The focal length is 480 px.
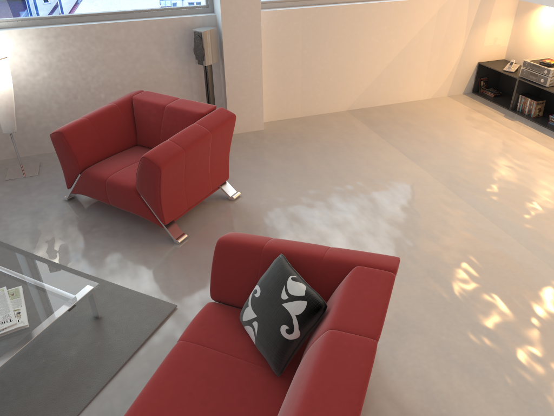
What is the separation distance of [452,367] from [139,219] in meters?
2.52

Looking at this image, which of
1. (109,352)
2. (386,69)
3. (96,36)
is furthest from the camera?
(386,69)

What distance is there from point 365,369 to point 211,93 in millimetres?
3809

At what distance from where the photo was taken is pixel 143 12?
15.2 feet

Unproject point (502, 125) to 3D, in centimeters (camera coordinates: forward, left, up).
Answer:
(537, -252, 92)

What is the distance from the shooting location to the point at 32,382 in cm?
253

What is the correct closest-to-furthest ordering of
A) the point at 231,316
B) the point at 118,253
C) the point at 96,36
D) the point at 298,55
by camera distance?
the point at 231,316
the point at 118,253
the point at 96,36
the point at 298,55

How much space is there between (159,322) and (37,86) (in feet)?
9.59

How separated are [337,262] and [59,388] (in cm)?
159

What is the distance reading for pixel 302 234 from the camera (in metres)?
3.65

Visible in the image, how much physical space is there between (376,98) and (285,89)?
1217 millimetres

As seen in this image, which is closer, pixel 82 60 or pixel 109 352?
pixel 109 352

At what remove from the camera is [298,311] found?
80.5 inches

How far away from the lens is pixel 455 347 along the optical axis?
2713mm

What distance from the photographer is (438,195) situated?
4108 millimetres

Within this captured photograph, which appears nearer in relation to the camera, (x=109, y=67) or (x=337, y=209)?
(x=337, y=209)

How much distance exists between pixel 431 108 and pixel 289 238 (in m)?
3.22

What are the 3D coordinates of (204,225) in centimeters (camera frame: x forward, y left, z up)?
(376, 57, -14)

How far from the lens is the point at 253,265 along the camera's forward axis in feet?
7.80

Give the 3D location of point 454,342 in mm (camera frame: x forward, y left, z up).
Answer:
(2744, -1016, -769)

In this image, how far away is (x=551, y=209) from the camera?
12.8 ft

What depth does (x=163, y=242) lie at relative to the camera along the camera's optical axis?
11.7 feet

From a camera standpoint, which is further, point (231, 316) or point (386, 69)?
point (386, 69)
